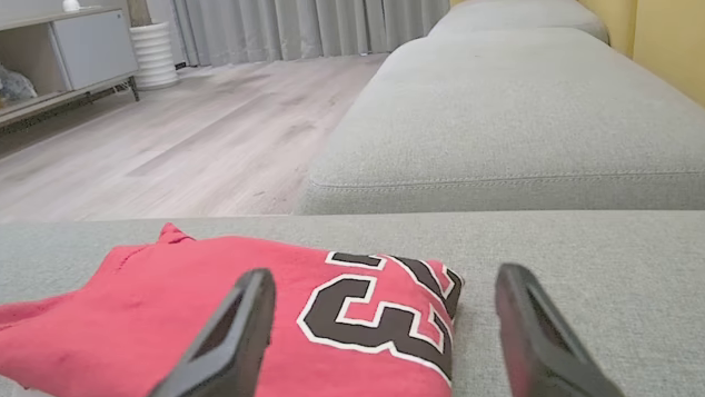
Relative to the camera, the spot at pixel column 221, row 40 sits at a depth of 395.7cm.
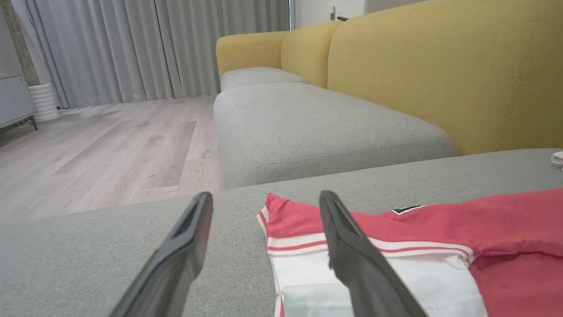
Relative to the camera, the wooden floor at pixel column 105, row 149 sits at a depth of 167.5cm.
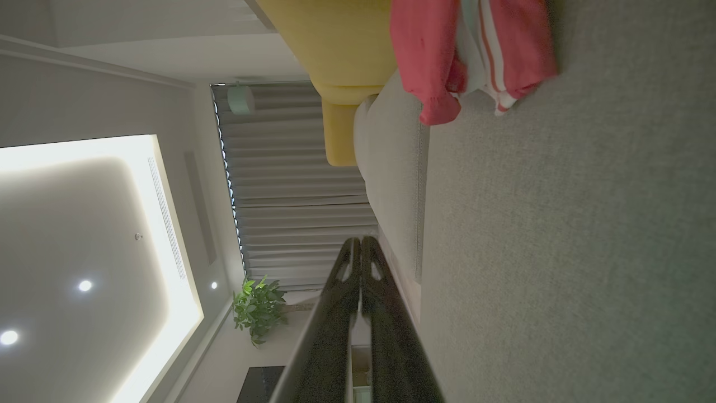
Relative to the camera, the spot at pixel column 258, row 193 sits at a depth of 370.6cm.
